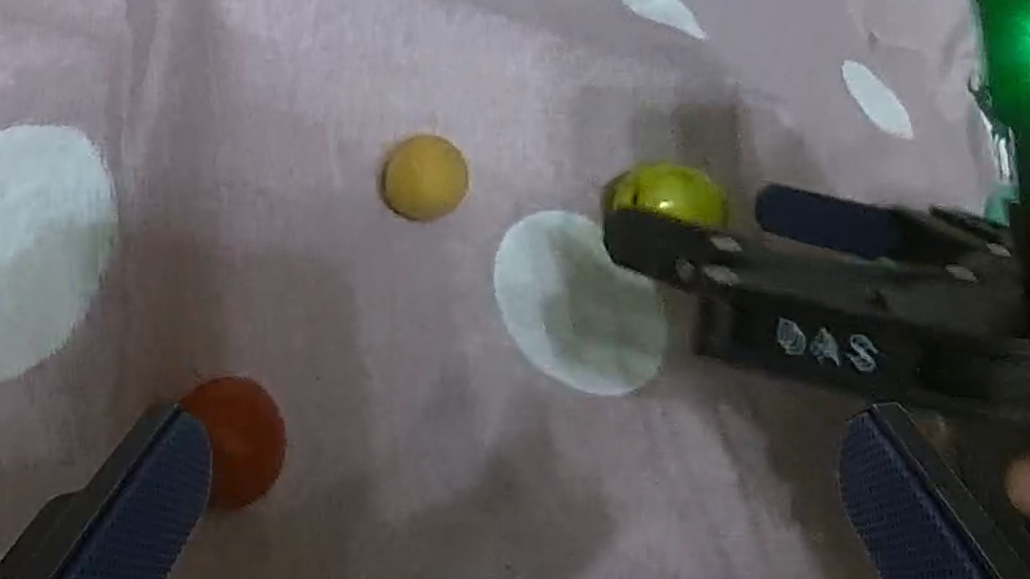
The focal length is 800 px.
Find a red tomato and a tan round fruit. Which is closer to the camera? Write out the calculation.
Red tomato: pixel (235, 439), depth: about 15.8 cm
Tan round fruit: pixel (425, 176), depth: about 24.2 cm
Comparison: 15.8 < 24.2
Answer: red tomato
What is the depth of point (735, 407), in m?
0.267
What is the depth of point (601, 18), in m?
0.354
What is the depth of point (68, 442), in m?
0.134
